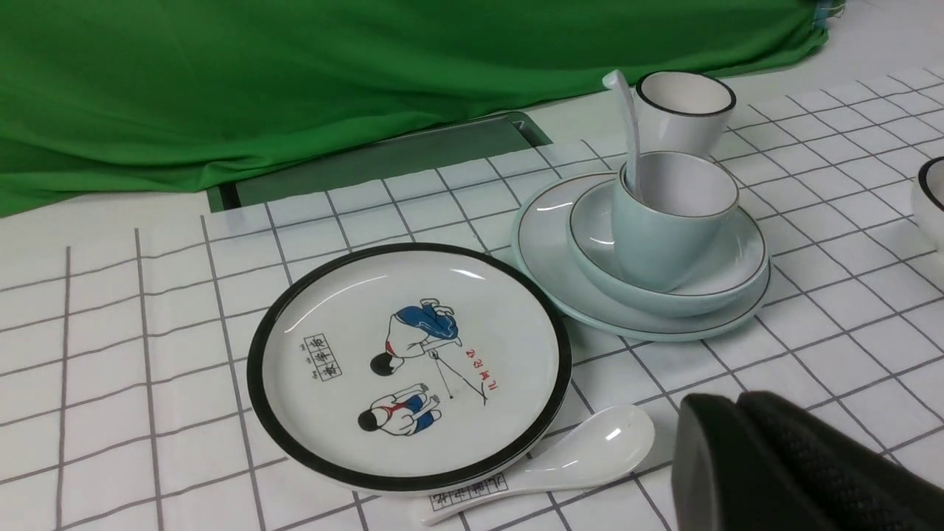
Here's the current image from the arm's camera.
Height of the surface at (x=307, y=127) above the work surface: 1.9 cm
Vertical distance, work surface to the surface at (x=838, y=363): 0.0 cm
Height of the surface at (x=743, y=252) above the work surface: 4.5 cm
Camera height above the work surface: 32.3 cm
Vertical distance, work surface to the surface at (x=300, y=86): 5.4 cm
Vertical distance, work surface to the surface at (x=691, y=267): 4.1 cm
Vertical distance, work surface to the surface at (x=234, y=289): 0.0 cm
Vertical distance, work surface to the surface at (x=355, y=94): 4.0 cm
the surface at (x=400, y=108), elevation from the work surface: 2.1 cm
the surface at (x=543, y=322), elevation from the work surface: 2.1 cm
